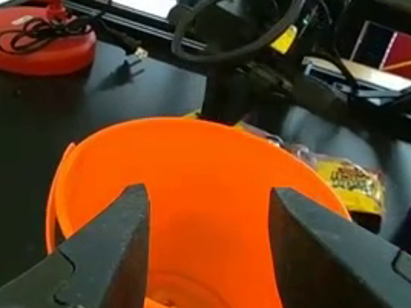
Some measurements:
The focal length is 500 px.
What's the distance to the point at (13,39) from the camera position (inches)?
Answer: Close to 20.9 inches.
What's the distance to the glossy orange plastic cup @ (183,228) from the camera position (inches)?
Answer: Close to 13.1 inches.
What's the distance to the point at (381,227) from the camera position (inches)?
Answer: Close to 18.1 inches.
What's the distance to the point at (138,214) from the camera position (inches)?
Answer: Close to 3.5 inches.
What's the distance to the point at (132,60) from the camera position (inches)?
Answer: Close to 24.3 inches.
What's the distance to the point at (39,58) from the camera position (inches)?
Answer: Close to 20.6 inches.
